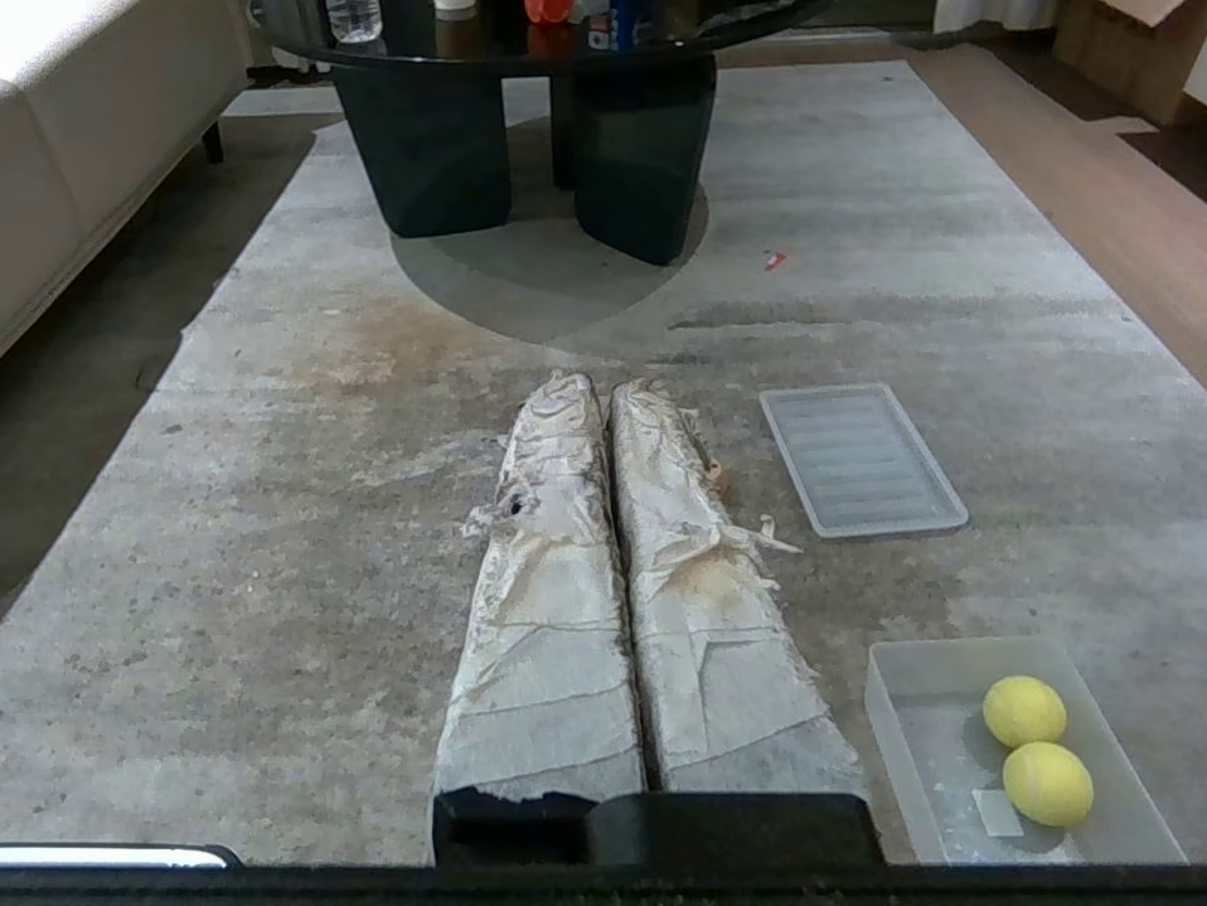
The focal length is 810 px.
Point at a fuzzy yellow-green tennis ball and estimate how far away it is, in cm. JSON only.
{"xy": [1024, 712], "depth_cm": 72.2}
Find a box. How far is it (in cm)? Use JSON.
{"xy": [1130, 40], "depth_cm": 183.4}
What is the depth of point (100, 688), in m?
0.869
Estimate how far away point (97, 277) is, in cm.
154.2
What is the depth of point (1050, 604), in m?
0.874
